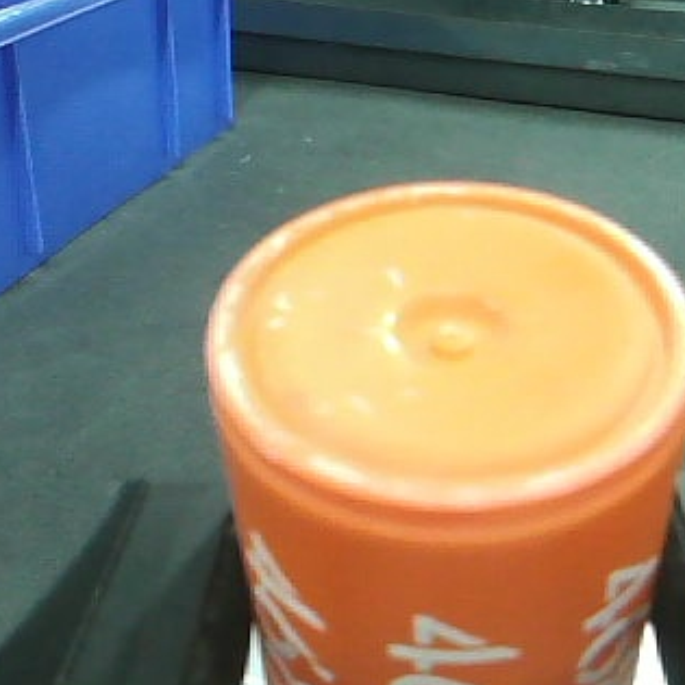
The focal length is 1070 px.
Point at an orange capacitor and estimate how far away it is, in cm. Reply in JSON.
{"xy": [453, 488], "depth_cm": 8.1}
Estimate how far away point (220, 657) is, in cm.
9.4
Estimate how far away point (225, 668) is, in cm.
9.6
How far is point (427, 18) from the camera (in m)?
1.042
